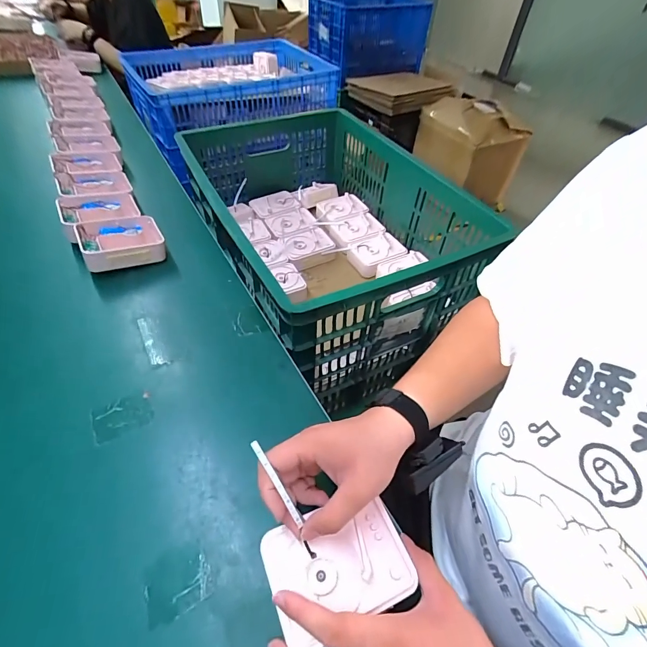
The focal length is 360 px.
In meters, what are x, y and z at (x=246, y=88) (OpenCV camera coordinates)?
(-0.235, -0.717, 1.108)

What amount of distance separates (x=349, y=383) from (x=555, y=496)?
1.540 ft

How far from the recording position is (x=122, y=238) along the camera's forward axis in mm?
620

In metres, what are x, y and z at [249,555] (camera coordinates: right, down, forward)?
(-0.074, 0.234, 0.365)

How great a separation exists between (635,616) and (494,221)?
2.075 feet

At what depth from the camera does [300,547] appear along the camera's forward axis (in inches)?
13.39

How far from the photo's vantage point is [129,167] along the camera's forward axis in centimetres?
83.8

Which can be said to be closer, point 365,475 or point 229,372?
point 365,475

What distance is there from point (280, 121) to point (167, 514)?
0.904 meters

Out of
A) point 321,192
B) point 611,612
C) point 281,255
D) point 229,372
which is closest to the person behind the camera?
point 611,612

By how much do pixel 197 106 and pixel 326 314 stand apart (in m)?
0.939

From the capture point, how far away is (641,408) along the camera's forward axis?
0.733ft

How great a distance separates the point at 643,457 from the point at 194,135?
37.72 inches

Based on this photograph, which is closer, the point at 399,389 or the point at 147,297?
the point at 399,389

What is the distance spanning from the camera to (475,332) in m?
0.437

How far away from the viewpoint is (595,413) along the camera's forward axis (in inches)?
9.78

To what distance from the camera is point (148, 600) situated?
1.115ft

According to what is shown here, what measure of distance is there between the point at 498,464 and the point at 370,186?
0.813 metres

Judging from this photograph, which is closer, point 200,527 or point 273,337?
point 200,527

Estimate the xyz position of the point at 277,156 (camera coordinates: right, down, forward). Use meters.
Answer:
(-0.125, -0.456, 0.993)

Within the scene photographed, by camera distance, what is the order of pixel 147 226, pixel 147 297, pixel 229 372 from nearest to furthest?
pixel 229 372 < pixel 147 297 < pixel 147 226

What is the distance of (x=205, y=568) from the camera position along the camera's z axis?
35.6 cm

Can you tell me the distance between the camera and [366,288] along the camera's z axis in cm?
53.0
